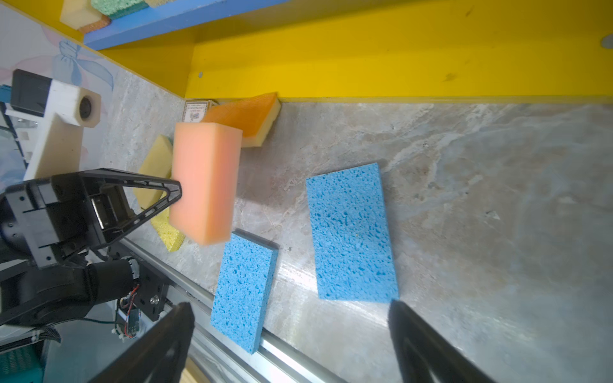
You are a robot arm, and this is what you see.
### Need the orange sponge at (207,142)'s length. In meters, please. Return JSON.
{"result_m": 0.100}

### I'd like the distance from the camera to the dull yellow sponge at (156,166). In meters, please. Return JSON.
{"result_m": 0.368}

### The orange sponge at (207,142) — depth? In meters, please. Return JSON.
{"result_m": 0.183}

